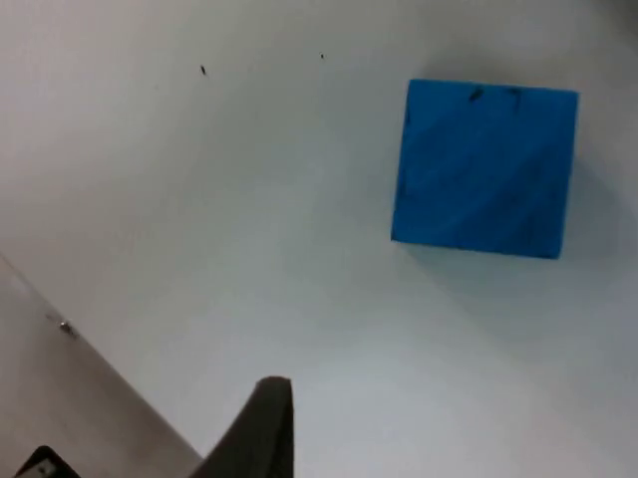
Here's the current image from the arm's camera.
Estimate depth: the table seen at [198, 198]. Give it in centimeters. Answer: I'd estimate 23.7 cm.
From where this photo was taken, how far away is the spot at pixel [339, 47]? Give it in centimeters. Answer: 22.8 cm or so.
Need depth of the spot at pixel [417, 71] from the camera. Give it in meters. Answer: Maybe 0.224 m.
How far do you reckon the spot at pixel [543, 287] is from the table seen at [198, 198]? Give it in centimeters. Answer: 13.3 cm
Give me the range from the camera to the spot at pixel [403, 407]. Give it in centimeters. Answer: Roughly 22.7 cm from the viewpoint.
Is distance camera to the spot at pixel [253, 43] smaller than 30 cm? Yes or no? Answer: yes
